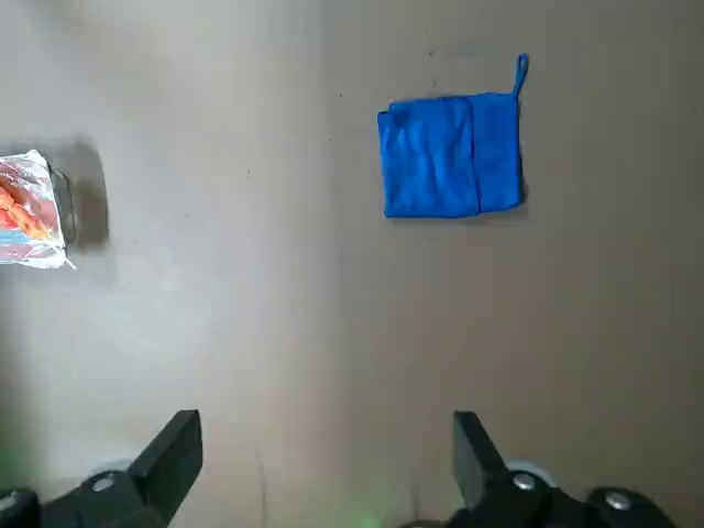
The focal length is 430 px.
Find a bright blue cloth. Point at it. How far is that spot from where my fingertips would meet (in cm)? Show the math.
Where the fingertips would meet: pixel (330, 415), depth ~ 15.6 cm
Bright blue cloth: pixel (451, 154), depth ~ 53.1 cm
Forward = object depth - fingertip depth = 53.1 - 15.6 = 37.5 cm
Right of the fingertips ~ 13.1 cm
Down from the fingertips ~ -19.4 cm
Distance = sqrt(forward**2 + right**2 + down**2) = sqrt(37.5**2 + 13.1**2 + (-19.4)**2) = 44.2 cm
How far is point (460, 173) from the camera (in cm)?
53.3
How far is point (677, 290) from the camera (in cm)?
54.1
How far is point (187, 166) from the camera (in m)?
0.579
